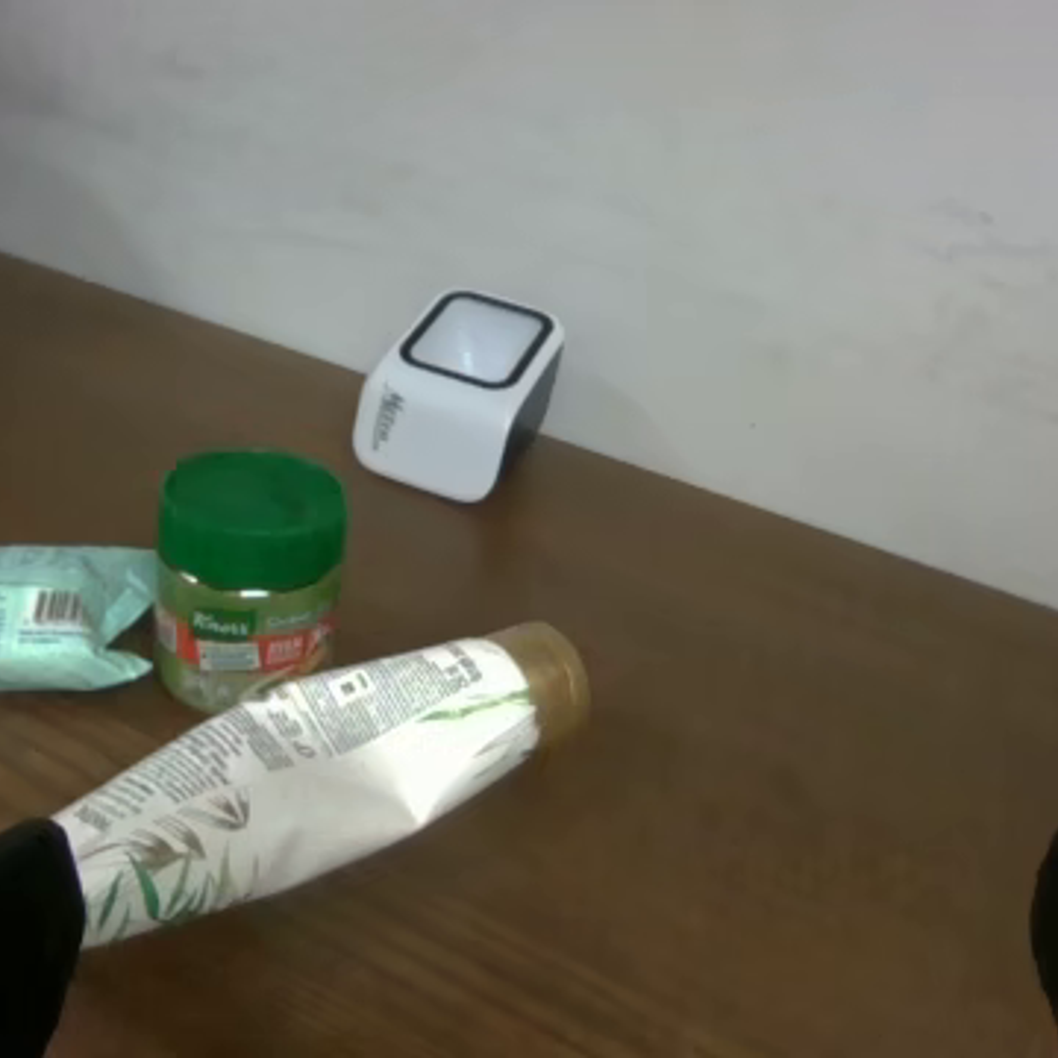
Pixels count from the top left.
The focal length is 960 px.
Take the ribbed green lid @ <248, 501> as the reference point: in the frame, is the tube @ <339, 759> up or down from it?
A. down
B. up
A. down
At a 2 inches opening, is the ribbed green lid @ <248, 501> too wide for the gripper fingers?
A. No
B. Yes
B. Yes
